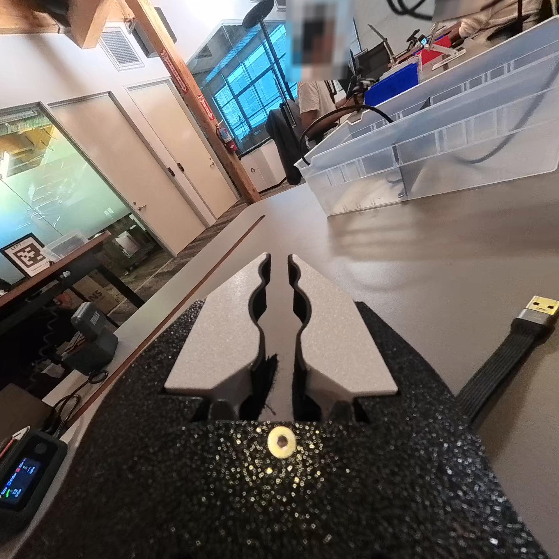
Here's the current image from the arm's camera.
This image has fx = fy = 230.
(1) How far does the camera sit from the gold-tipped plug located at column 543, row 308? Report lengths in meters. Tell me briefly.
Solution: Approximately 0.138 m.
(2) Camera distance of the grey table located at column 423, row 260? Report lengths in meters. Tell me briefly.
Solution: 0.225 m, roughly.
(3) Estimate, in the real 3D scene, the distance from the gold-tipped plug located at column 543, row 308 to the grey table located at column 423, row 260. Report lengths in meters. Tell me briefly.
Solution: My estimate is 0.095 m.
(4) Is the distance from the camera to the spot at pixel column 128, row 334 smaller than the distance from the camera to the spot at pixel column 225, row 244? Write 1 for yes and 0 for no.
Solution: 1
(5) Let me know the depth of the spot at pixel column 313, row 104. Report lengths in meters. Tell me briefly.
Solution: Maybe 1.697 m.
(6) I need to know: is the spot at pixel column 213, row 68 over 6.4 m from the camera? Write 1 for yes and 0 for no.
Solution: 0
